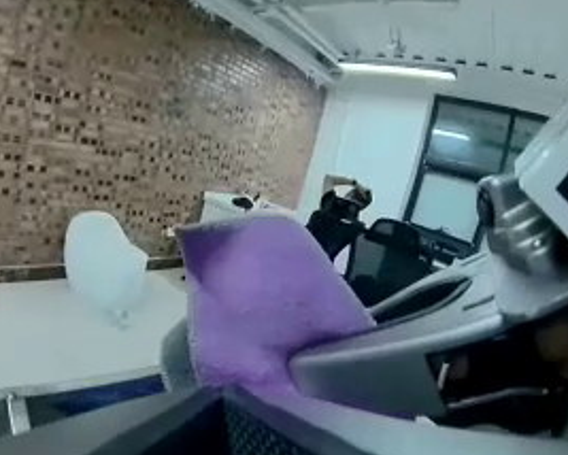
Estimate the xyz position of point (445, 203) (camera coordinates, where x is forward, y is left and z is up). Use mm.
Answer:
(4503, -2333, 338)

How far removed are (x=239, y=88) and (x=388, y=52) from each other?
221.4 centimetres

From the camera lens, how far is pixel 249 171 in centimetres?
425.5

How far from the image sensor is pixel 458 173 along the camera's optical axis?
4.365m

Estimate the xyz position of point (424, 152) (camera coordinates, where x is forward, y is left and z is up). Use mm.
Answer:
(4579, -2077, 1085)

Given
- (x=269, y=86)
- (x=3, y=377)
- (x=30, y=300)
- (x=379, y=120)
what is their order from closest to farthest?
1. (x=3, y=377)
2. (x=30, y=300)
3. (x=269, y=86)
4. (x=379, y=120)

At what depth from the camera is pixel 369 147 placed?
16.003 feet

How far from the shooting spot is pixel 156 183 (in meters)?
3.131

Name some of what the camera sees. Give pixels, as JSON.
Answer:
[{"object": "purple cloth", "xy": [262, 309]}]

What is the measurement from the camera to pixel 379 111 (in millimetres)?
4748

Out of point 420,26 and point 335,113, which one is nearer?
point 420,26

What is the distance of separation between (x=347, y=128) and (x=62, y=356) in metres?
4.769

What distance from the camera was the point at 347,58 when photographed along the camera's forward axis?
14.071ft

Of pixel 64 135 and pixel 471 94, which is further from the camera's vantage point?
pixel 471 94

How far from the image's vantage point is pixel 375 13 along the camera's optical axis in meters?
3.204

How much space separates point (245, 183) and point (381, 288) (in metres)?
2.439

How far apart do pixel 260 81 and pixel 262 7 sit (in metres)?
0.950

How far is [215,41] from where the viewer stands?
307.7 cm
